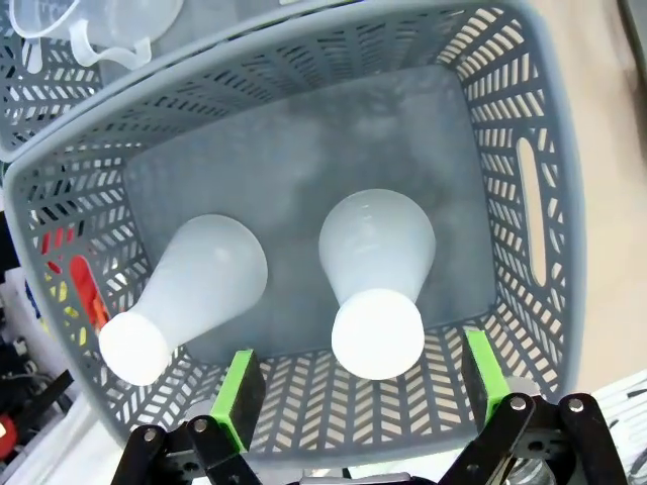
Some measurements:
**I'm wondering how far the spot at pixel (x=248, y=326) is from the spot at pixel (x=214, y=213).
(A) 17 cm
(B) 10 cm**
(B) 10 cm

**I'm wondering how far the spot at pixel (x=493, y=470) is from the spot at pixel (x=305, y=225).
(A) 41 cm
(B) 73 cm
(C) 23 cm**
(C) 23 cm

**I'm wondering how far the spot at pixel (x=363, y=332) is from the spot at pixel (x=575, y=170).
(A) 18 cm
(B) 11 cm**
(B) 11 cm

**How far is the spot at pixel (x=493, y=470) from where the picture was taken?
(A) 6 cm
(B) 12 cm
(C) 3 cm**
(A) 6 cm

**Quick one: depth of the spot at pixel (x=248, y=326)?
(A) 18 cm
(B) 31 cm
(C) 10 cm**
(B) 31 cm

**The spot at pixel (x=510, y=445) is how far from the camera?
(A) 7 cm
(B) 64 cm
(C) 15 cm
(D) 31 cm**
(A) 7 cm

